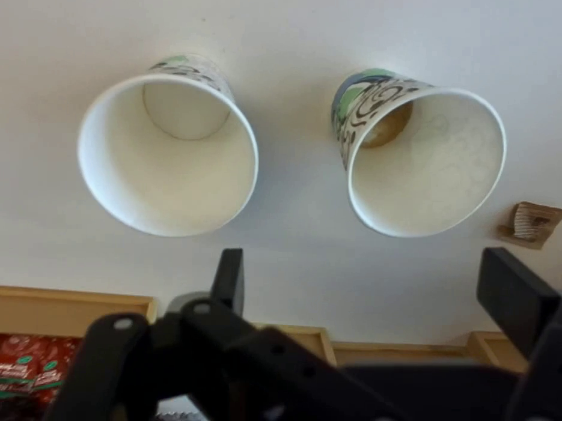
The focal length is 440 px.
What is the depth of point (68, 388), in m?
0.087
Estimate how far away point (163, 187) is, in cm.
27.1
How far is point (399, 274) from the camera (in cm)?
43.0
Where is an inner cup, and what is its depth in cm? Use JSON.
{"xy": [421, 178], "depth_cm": 28.8}
